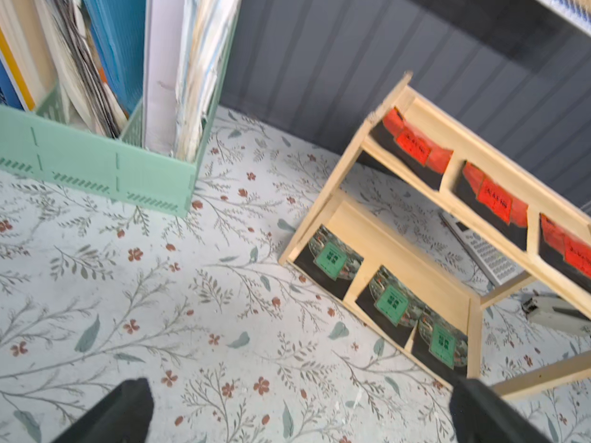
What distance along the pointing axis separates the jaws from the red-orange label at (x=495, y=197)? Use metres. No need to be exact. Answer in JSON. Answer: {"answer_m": 0.23}
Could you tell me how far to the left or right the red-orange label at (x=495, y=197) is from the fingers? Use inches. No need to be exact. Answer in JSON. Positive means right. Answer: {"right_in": 8}
